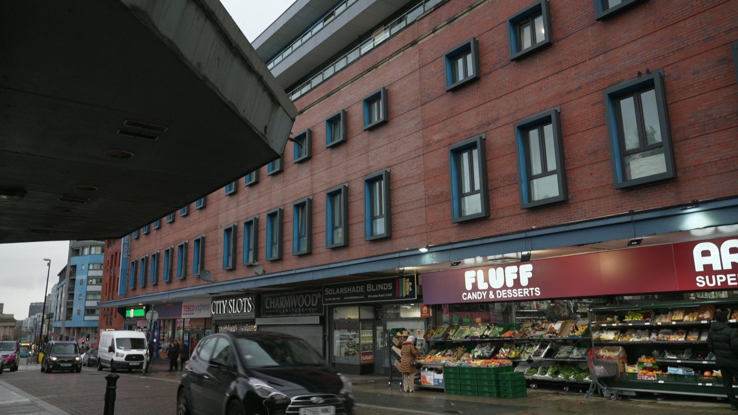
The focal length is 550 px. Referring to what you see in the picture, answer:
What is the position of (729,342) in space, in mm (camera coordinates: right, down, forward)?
(6747, 2523, 10328)

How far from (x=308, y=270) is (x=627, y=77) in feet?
42.7

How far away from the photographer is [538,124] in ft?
49.1

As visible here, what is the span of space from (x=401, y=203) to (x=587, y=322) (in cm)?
718

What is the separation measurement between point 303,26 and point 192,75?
2994cm

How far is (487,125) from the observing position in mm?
16156

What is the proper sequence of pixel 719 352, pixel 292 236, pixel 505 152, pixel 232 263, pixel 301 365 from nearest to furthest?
pixel 301 365 → pixel 719 352 → pixel 505 152 → pixel 292 236 → pixel 232 263

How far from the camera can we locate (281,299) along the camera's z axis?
26.8 meters

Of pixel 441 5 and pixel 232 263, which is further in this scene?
pixel 232 263

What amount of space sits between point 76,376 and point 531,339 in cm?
2072

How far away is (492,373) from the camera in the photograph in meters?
13.5

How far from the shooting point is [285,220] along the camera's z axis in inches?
979

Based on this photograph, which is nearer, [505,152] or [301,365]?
[301,365]

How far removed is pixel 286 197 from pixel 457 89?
10723 millimetres

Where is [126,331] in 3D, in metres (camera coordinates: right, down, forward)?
(-13.69, 6.98, 31.16)

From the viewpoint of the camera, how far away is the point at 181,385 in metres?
10.1

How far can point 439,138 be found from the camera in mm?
17625

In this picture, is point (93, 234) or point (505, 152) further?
point (505, 152)

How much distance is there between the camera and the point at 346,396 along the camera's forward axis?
794 centimetres

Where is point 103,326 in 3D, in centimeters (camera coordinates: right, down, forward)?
(-2731, 1222, 5684)

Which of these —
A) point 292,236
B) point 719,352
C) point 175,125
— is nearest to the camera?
point 175,125

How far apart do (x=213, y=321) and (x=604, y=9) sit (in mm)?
26817

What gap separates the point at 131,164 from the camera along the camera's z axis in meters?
7.40
